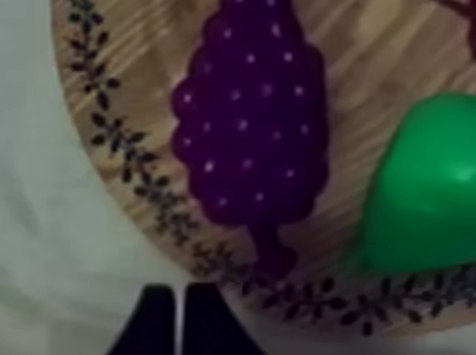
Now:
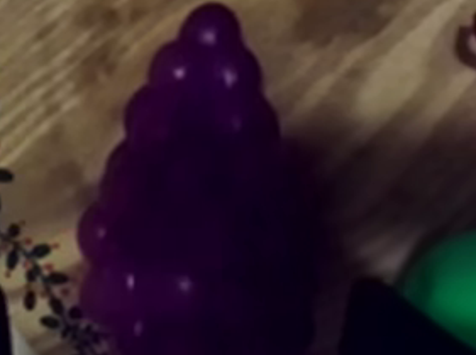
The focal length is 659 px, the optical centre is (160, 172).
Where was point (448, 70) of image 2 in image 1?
[418, 2]
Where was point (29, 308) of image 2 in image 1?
[126, 181]
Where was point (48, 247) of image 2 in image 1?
[143, 134]
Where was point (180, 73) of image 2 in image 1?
out of view
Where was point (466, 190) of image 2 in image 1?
[434, 83]
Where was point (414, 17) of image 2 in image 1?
out of view
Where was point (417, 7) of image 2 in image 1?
out of view
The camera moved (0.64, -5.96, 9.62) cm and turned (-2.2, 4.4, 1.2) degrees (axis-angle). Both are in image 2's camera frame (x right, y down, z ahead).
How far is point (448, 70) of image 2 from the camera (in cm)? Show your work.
In image 1: (418, 2)
Lens distortion: too large to triangulate
Depth by eye: about 18.8 cm
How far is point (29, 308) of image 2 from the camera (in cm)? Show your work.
In image 1: (126, 181)
Lens distortion: small
Corrected for the turn = (126, 181) rotated by (2.2, -4.4, -1.2) degrees = (75, 157)
Parallax in y = 157 - 308 = -151 px
Pixels from centre = 157 - 172 = -15 px
Depth = (focal length * move down - pixels from centre * move ahead) / parallax = (659 * (-5.96) - (-15) * 9.62) / (-151) = (-3927.64 - (-144.3)) / (-151) = -3783.34 / (-151) = 25.1 cm
